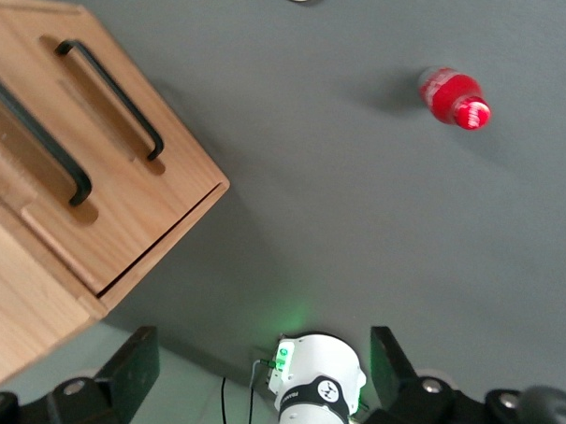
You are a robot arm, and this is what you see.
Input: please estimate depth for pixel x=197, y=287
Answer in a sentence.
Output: The distance from the camera to pixel x=197, y=287 comes out to 74 cm.
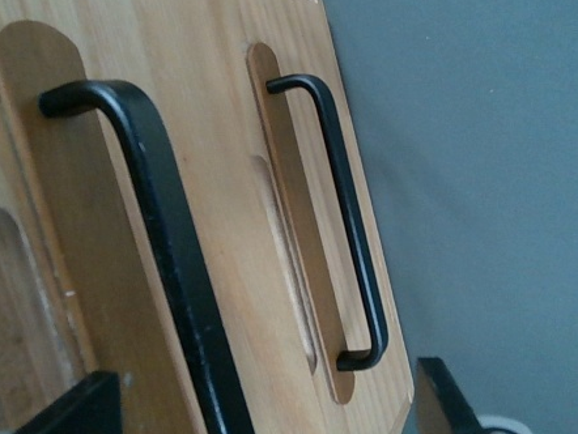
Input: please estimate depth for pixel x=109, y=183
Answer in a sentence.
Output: The distance from the camera to pixel x=109, y=183 comes out to 16 cm.
